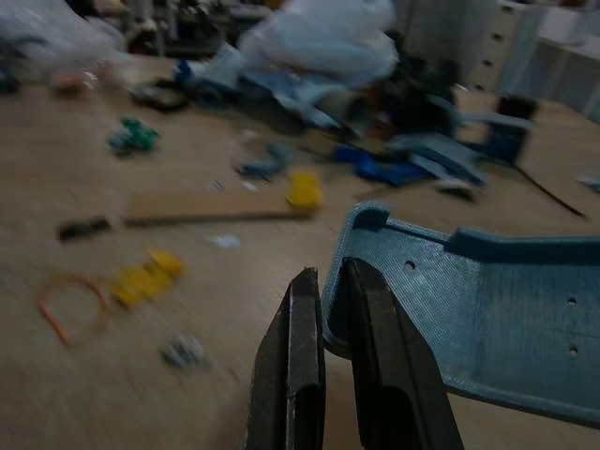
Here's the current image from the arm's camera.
Operator: Which one is deeper in the image, the spot at <111, 341> or the spot at <17, 258>?
Robot: the spot at <17, 258>
Operator: For this image, determine the depth of the flat blue plastic bracket @ <487, 310>. Measure in cm.
Robot: about 12.4 cm
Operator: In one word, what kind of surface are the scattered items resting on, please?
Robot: Table
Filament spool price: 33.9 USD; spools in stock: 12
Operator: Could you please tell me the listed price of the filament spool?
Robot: 33.9 USD
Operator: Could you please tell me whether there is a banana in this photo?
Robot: No, there is no banana in view.
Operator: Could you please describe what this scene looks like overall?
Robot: A dark two-fingered gripper reaches over a cluttered, dimly lit work surface, next to a blue-grey tray-like part with small holes. Scattered around are small yellow and green pieces, an orange loop and a flat tan strip. Further back there is a blurry heap of blue and dark parts along with pale plastic bags.
